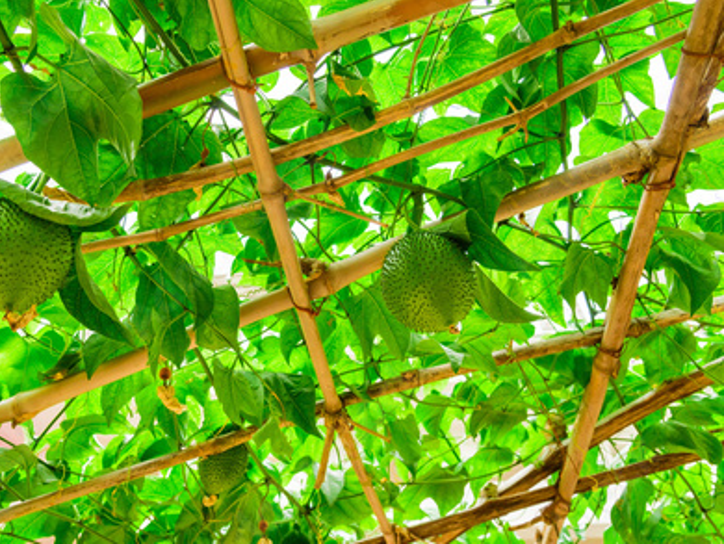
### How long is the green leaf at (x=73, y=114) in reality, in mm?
181 mm

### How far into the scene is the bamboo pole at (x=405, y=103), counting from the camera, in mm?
1133 mm

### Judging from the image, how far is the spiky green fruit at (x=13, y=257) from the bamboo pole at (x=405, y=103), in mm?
461 mm

